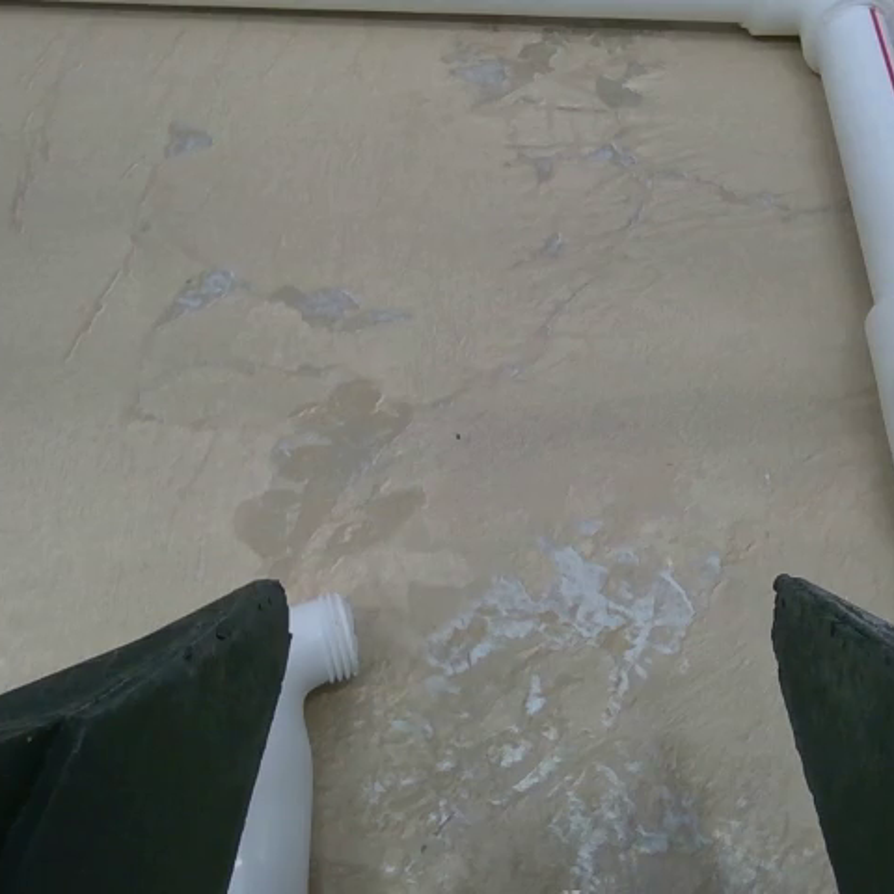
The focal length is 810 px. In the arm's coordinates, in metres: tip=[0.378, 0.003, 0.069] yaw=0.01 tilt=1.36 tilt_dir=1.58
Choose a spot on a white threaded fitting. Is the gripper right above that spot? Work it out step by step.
White threaded fitting: at (295, 727)
Going straight down, the gripper lands at: (528, 681)
Gap right in the picture ≈ -0.048 m
Gap up in the picture ≈ -0.016 m
Picture right, in the arm's axes = (cos(yaw), sin(yaw)) = (cos(0.01), sin(0.01)) = (1.000, 0.010)
Picture up, in the arm's axes = (-sin(yaw), cos(yaw)) = (-0.010, 1.000)
Move = gap right * picture right + gap up * picture up = -0.048 * (1.000, 0.010) + (-0.016) * (-0.010, 1.000) = (-0.048, -0.016) m
Goal = tip + move = (0.378, 0.003) + (-0.048, -0.016) = (0.330, -0.013) m
Length of the move = sqrt((-0.048)^2 + (-0.016)^2) = 0.051 m
Lined up (within 0.02 m)? 0.051 >= 0.02, so no
